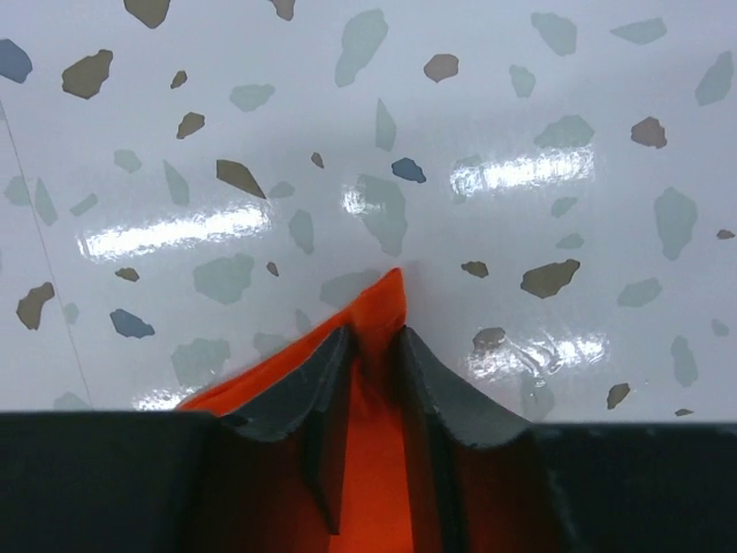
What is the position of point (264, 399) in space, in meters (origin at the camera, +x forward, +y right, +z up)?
(0.088, -0.022, -0.022)

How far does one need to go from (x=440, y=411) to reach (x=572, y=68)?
0.366 ft

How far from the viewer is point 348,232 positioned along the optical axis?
0.146m

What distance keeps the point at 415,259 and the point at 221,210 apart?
0.213 feet

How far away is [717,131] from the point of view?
0.135 m

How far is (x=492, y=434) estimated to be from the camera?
2.68 inches

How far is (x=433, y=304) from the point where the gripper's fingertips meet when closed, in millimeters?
23

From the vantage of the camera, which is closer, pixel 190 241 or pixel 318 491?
pixel 318 491

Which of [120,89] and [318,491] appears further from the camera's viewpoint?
[120,89]

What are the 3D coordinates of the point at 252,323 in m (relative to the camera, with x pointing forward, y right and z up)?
(0.154, -0.042, -0.013)

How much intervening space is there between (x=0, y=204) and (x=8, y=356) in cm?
5.4

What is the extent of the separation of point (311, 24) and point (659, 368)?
156 mm

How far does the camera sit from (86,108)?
142 millimetres

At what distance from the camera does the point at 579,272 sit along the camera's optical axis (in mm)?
145

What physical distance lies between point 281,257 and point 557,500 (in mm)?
127

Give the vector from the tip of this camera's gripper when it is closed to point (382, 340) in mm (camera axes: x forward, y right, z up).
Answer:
(0, 3, -1)

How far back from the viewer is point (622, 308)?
14.7 cm

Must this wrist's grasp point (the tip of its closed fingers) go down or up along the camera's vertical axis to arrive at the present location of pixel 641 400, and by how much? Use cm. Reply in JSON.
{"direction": "down", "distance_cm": 2.2}

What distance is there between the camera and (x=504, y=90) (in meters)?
0.136

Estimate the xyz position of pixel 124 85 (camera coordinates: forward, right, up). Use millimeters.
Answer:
(140, -79, 62)

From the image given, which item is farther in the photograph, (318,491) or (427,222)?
(427,222)

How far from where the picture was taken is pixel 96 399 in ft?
0.533

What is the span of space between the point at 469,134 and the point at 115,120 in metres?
0.112

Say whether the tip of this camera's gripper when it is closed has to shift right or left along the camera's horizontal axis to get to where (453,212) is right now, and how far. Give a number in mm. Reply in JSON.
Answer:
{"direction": "right", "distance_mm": 25}

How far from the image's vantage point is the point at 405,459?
150 millimetres
